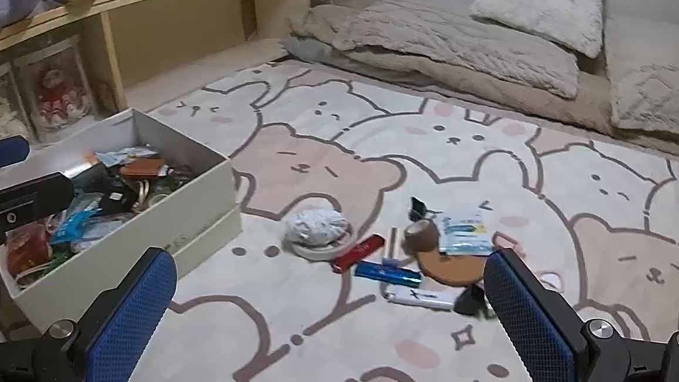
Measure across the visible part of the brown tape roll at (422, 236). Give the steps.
Actual size ≈ 4.5 cm
Edge pixels: (403, 240), (438, 232)
Size in pixels = √((438 - 403)² + (240 - 232)²) = 36 px
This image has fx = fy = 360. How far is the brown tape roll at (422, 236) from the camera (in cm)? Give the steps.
Depth = focal length · actual size / size in pixels = 360 · 4.5 / 36 = 45.0 cm
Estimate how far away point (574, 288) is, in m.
0.35
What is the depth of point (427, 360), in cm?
30.5
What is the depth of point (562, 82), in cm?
74.3
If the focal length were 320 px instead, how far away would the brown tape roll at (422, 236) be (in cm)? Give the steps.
Depth = focal length · actual size / size in pixels = 320 · 4.5 / 36 = 40.0 cm
